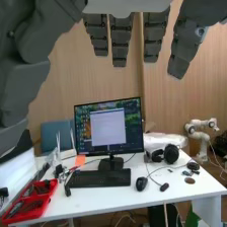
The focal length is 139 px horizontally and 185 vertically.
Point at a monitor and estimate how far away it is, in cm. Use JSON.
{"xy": [109, 128], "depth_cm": 111.0}
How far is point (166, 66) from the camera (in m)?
2.600
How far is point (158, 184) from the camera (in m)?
0.862
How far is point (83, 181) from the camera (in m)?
0.956
